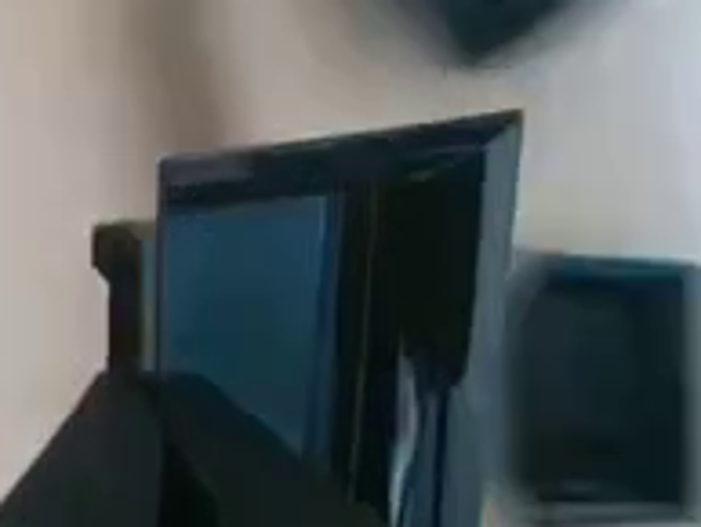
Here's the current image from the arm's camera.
Question: Can you tell how far the spot at pixel (266, 230) is from the camera?
Answer: 11.4cm.

Question: Looking at this photo, what's the depth of the spot at pixel (648, 99)?
Answer: 37.8cm.

Question: Which is the closer of the two, the spot at pixel (506, 92) or the spot at pixel (448, 172)?
Answer: The spot at pixel (448, 172).

Question: Looking at this photo, is the spot at pixel (114, 38) farther from the camera than the spot at pixel (372, 448)?
Answer: Yes.

Question: How far does the spot at pixel (506, 92) sit from the spot at pixel (328, 521)?
Answer: 27.6cm.

Question: What's the camera's distance to the spot at pixel (328, 521)?
Answer: 7.9cm.

